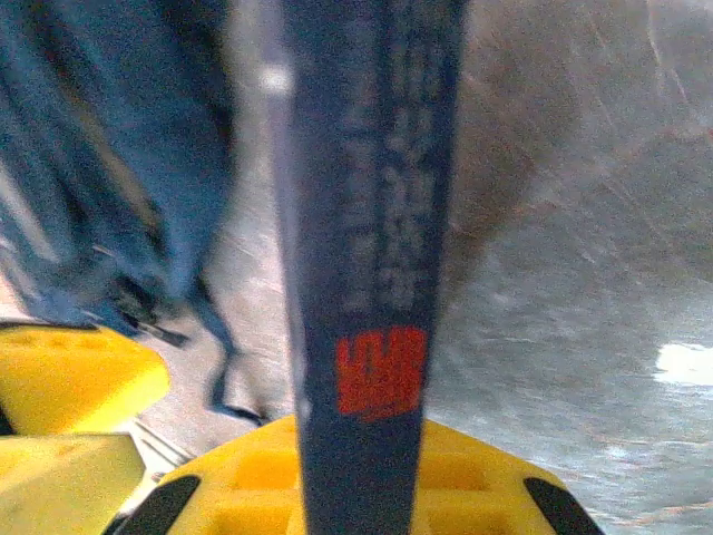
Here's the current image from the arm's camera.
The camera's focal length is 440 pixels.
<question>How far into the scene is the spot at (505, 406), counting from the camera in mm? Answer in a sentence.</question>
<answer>The spot at (505, 406) lies at roughly 164 millimetres from the camera.</answer>
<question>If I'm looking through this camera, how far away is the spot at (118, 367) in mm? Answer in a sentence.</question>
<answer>The camera is separated from the spot at (118, 367) by 165 millimetres.</answer>
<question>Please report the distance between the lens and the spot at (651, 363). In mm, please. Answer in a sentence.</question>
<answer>The spot at (651, 363) is at a depth of 123 millimetres.</answer>
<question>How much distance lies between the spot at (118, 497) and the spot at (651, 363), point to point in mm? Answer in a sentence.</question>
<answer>The Euclidean distance from the spot at (118, 497) to the spot at (651, 363) measures 150 millimetres.</answer>
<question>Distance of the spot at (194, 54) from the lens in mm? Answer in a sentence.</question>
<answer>Measured from the camera, the spot at (194, 54) is 215 millimetres away.</answer>
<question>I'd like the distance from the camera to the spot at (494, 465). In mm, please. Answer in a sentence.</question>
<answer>The depth at the spot at (494, 465) is 69 millimetres.</answer>
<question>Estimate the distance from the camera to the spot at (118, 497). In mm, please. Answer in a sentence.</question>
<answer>From where the picture was taken, the spot at (118, 497) is about 113 millimetres away.</answer>
